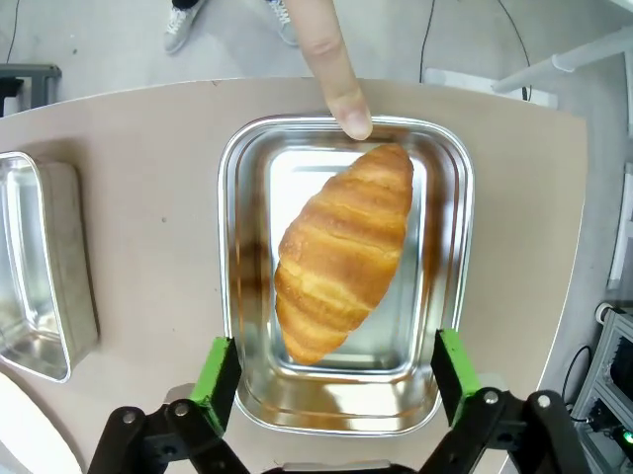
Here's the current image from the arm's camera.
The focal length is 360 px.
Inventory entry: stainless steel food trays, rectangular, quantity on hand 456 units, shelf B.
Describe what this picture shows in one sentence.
A finger points down at a golden-brown croissant in a shiny metal tray on a beige table, with a black gripper with green-tipped fingers at the tray's near edge.
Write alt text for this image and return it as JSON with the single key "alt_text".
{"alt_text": "Overhead view of a croissant in a metal tray, with a finger above it and a black and green gripper below"}
If I drew a straight line from the surface at column 580, row 369 to the croissant at column 343, row 253, how long would it be, in mm? A rough figure will do.
1556
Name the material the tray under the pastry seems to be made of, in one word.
Metal
Measure the pan at column 449, row 297 to the surface at column 463, row 166, straight line. Give it in mm. A rough figure will do.
71
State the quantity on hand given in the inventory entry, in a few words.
456 units
Between the surface at column 499, row 291 and the pan at column 449, row 297, which is nearer the lens?
pan at column 449, row 297
